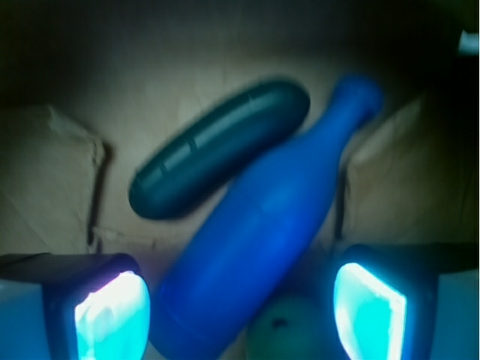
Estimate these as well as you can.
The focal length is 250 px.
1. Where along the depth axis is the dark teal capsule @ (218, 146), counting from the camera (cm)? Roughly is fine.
~8 cm
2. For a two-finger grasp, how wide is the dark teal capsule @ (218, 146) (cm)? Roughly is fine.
~2 cm
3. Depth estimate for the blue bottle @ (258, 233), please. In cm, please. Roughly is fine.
~7 cm
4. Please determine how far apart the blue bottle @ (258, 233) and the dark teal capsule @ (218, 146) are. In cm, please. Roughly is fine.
~3 cm
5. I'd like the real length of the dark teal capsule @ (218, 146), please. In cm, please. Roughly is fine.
~7 cm
